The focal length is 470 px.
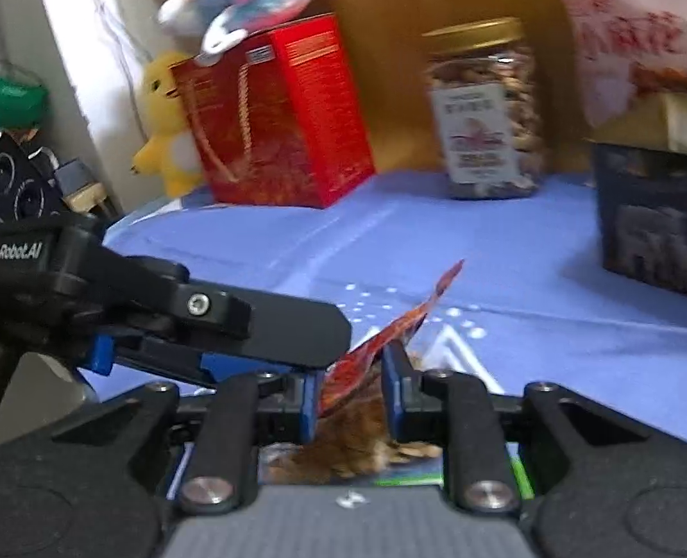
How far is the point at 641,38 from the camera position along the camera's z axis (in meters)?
0.271

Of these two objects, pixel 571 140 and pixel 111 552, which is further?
pixel 571 140

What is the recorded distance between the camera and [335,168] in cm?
50.8

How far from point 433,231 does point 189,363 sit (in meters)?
0.240

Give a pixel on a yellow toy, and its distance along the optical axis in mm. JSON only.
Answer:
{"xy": [165, 124], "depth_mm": 608}

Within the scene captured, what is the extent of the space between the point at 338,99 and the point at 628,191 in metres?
0.347

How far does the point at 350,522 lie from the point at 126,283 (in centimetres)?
8.4

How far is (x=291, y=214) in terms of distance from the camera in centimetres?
49.1

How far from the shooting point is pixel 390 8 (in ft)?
1.505

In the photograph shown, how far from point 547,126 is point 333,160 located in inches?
8.97

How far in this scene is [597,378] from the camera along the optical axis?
0.195 metres

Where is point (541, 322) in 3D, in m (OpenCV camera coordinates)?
(0.105, 0.024, 0.238)

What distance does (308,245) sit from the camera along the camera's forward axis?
0.413 meters

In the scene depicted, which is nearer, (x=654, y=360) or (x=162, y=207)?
(x=654, y=360)

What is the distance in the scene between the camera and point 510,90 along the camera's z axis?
1.158 feet

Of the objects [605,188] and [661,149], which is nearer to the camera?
[661,149]

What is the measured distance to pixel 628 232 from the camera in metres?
0.238

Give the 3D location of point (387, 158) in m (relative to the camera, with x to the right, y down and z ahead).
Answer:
(0.054, -0.146, 0.566)
